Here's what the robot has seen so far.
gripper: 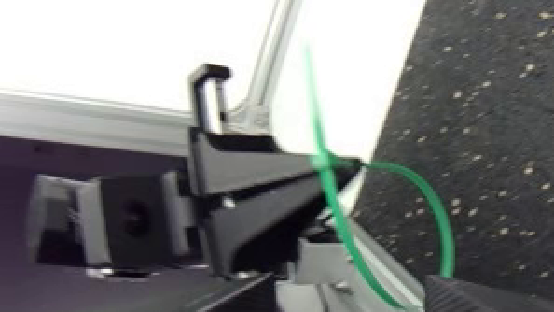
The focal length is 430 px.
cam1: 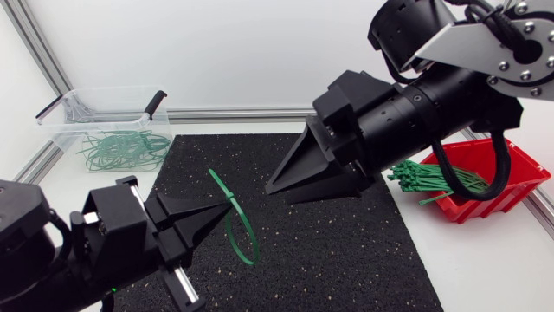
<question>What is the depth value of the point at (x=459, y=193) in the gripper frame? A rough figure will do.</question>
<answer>~0.37 m</answer>
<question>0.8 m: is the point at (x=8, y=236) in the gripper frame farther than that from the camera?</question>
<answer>Yes</answer>
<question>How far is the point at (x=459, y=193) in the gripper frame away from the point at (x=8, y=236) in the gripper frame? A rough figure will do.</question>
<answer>~2.20 m</answer>
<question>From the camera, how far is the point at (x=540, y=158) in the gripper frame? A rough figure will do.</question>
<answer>~0.30 m</answer>
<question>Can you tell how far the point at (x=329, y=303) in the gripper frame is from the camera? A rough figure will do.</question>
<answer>~0.57 m</answer>
